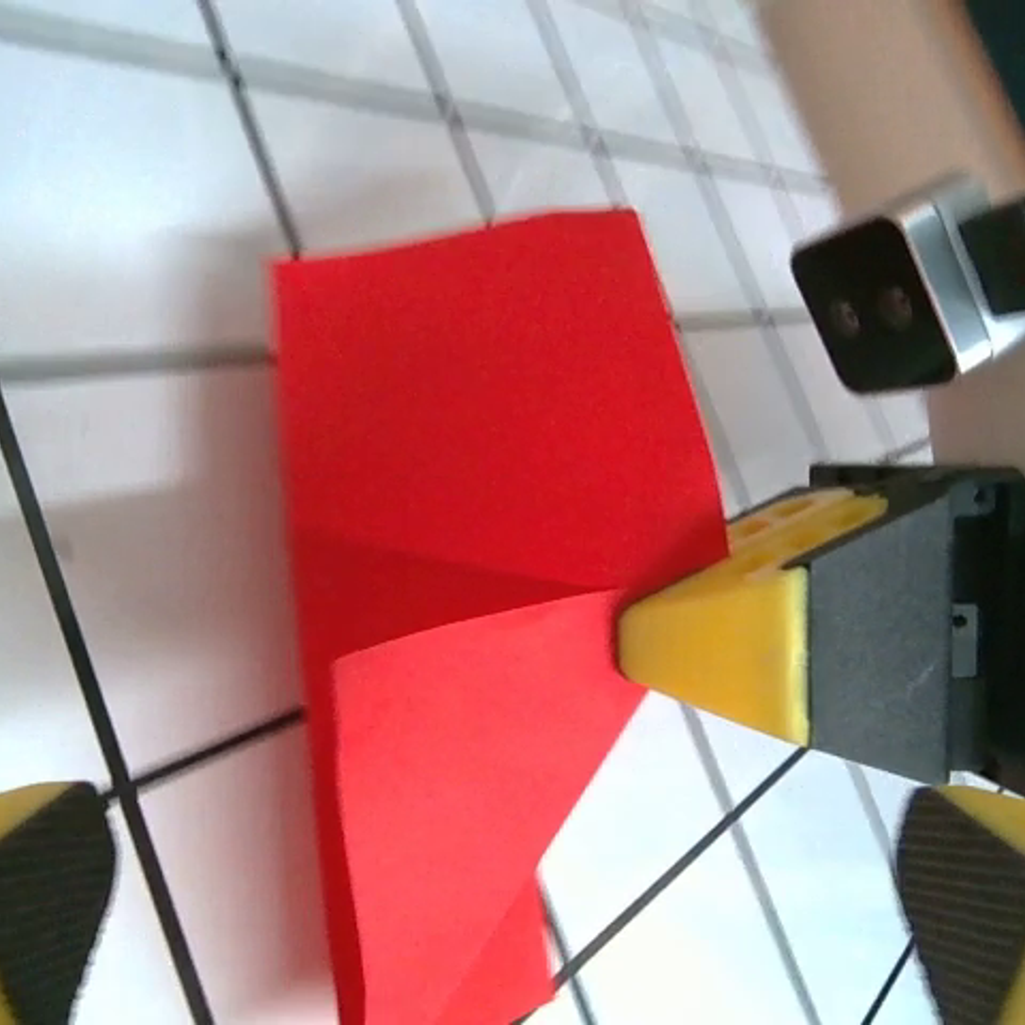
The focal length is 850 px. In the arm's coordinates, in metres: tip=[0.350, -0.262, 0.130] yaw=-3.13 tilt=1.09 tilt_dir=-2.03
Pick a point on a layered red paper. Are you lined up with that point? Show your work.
Layered red paper: pixel (502, 470)
Going straight down, the gripper lands at: (118, 871)
Offset right in the image ≈ 0.041 m
Offset up in the image ≈ 0.079 m
Image right, in the arm's axes = (cos(yaw), sin(yaw)) = (cos(-3.13), sin(-3.13)) = (-1.000, -0.012)
Image up, in the arm's axes = (-sin(yaw), cos(yaw)) = (0.012, -1.000)
Move = offset right × image right + offset up × image up = 0.041 × (-1.000, -0.012) + 0.079 × (0.012, -1.000) = (-0.040, -0.079) m
Goal = tip + move = (0.350, -0.262) + (-0.040, -0.079) = (0.310, -0.341) m
Length of the move = √((-0.040)² + (-0.079)²) = 0.089 m
Lined up (within 0.02 m)? 0.089 ≥ 0.02, so no
